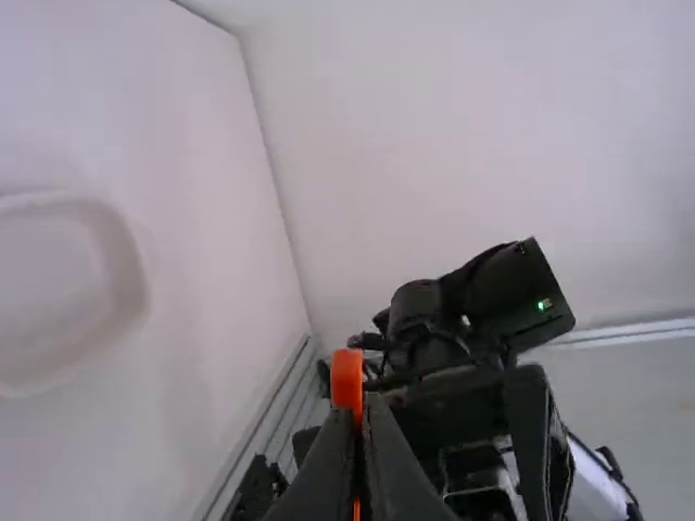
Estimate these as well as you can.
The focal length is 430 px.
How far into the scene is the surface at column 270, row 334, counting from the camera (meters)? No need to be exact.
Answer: around 0.83 m
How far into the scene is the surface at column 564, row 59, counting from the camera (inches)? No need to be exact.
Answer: around 33 in
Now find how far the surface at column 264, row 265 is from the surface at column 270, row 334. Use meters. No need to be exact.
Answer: around 0.14 m
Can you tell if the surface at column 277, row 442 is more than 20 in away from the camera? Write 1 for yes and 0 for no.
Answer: 1
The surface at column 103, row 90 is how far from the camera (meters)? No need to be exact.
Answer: around 0.48 m
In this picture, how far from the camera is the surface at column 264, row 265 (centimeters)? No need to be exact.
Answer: around 86 cm
